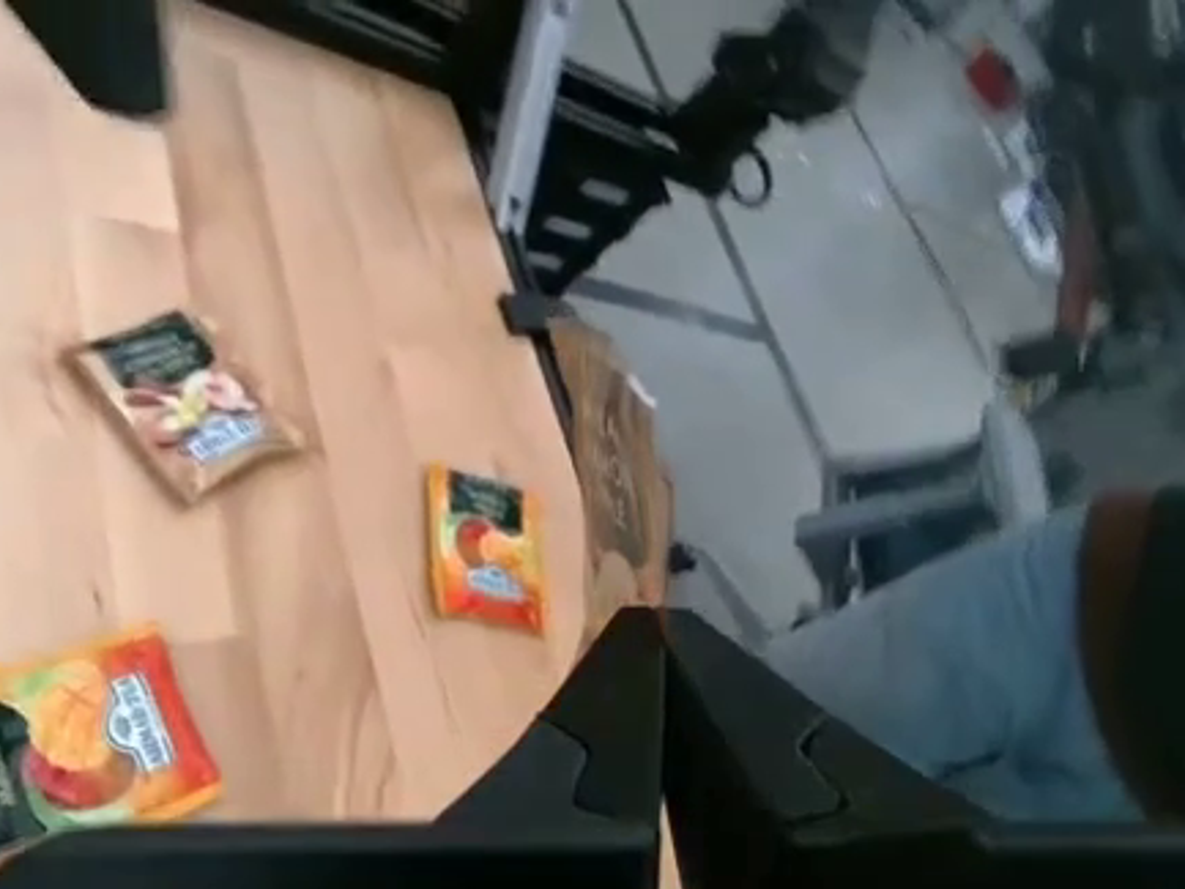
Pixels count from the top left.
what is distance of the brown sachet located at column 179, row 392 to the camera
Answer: approximately 0.349 metres
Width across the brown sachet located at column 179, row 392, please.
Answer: approximately 0.072 metres
